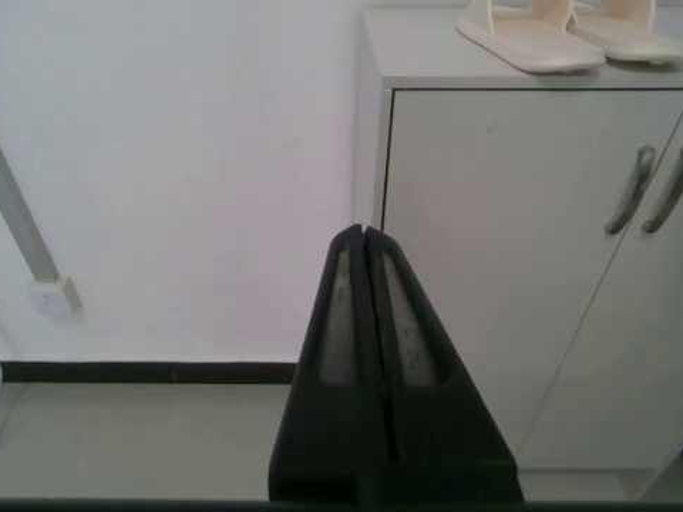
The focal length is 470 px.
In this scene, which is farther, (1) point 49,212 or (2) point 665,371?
(1) point 49,212

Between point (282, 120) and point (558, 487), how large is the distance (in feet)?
2.341

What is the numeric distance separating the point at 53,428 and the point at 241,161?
0.593 metres

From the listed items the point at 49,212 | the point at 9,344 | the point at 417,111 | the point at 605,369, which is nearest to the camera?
the point at 417,111

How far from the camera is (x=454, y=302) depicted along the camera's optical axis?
0.461 metres

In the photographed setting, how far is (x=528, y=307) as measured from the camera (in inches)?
18.64

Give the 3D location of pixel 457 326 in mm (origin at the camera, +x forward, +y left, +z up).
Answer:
(482, -118, -72)

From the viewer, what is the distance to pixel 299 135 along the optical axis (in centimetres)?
60.6

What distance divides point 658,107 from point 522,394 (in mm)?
346

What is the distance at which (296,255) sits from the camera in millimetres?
712

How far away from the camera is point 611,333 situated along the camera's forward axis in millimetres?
497

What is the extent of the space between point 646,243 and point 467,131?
0.218 meters

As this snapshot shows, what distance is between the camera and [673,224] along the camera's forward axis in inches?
16.78

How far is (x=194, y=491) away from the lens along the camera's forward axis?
2.379 feet

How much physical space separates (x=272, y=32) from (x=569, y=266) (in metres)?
0.411

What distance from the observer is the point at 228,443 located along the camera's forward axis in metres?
0.791

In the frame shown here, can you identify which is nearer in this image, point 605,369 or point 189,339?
point 605,369

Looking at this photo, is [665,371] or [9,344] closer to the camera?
[665,371]

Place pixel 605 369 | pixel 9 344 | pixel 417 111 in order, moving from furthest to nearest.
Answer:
pixel 9 344, pixel 605 369, pixel 417 111

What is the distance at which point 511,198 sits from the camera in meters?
0.395

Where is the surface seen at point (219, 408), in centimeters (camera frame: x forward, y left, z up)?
(83.6, 22.2, -27.7)

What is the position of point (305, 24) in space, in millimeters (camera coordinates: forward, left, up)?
(538, 43, 267)

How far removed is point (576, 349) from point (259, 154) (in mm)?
447
